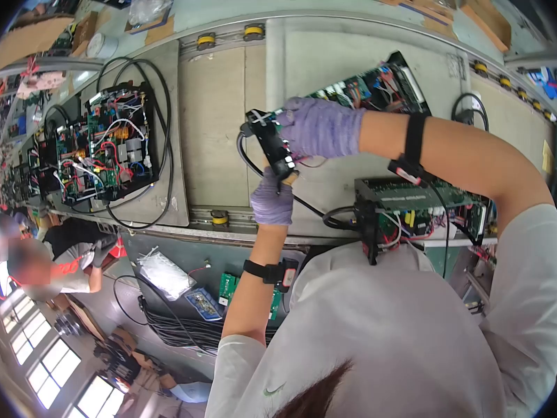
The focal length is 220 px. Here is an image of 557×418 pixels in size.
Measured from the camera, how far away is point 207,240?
0.66m

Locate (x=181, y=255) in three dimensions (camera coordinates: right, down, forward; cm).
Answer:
(-34.8, 16.8, 70.2)

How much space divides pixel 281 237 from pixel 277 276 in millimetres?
76

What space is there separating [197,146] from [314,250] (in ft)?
1.62

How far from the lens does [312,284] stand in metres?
0.36

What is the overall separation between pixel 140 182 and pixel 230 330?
0.50 m

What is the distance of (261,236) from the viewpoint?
39.6 cm

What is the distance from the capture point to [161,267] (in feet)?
2.42

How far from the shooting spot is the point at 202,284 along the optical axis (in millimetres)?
729

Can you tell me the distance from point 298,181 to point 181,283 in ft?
2.00

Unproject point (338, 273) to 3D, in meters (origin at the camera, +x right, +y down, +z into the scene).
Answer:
(0.104, 0.112, 0.349)

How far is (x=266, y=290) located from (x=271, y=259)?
58 mm

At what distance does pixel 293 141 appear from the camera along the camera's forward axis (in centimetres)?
29.6

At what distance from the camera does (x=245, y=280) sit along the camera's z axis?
374mm

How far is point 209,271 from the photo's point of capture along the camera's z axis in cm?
70.7

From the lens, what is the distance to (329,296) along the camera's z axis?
0.30 meters

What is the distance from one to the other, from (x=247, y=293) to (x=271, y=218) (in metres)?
0.14

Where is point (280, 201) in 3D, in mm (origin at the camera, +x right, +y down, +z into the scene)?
(4, -13, 370)
